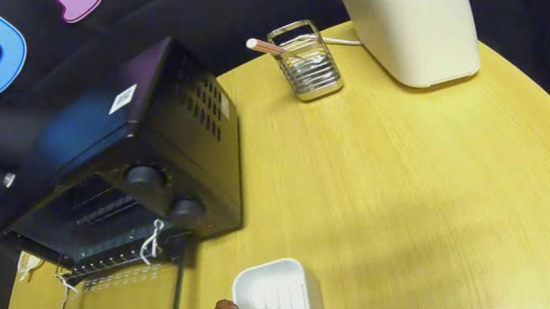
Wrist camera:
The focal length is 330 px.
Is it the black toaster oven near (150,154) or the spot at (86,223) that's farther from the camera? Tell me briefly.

the spot at (86,223)

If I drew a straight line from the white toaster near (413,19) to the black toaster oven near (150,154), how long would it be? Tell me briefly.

approx 31cm

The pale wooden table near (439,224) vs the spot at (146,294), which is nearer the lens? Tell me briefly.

The pale wooden table near (439,224), it seems.

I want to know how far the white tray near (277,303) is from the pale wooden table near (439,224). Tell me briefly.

The distance is about 17cm.

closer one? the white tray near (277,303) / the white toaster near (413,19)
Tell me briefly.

The white tray is nearer.

